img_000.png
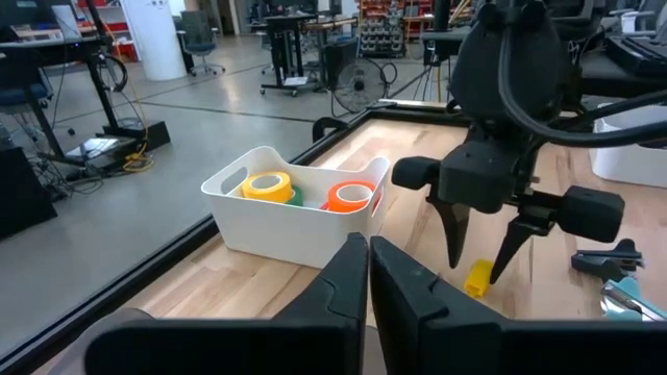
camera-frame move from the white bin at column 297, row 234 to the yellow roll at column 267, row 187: 0.051 metres left, 0.050 metres up and 0.099 metres forward
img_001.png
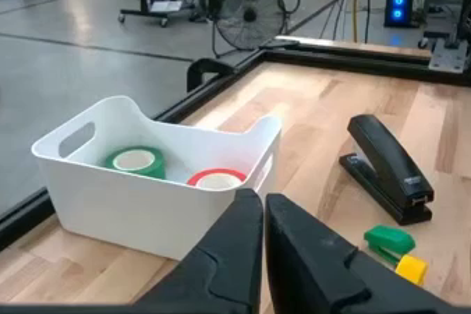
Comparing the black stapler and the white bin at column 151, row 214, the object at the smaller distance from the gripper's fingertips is the white bin.
